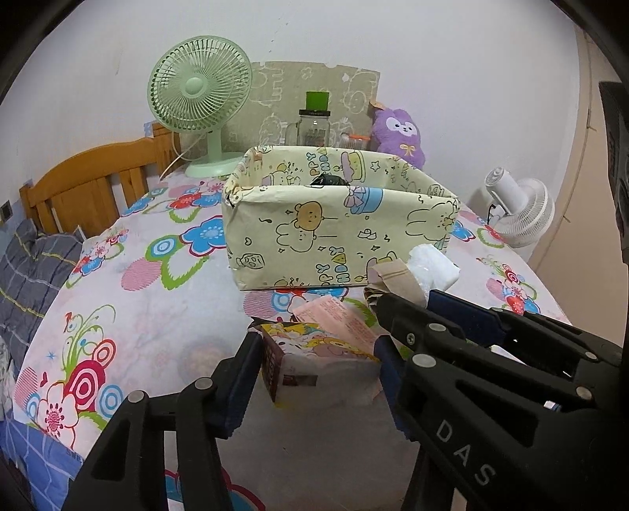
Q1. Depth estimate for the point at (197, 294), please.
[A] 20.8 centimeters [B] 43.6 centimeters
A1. [A] 20.8 centimeters

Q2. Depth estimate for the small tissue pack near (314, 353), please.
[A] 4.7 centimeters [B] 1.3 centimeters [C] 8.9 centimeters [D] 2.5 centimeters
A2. [C] 8.9 centimeters

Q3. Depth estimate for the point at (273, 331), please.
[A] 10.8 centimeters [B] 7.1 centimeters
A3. [A] 10.8 centimeters

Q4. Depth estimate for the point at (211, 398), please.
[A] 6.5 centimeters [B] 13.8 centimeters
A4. [A] 6.5 centimeters

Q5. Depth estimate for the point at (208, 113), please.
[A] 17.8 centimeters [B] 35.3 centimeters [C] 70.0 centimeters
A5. [B] 35.3 centimeters

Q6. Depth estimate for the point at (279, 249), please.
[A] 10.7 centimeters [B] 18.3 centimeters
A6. [B] 18.3 centimeters

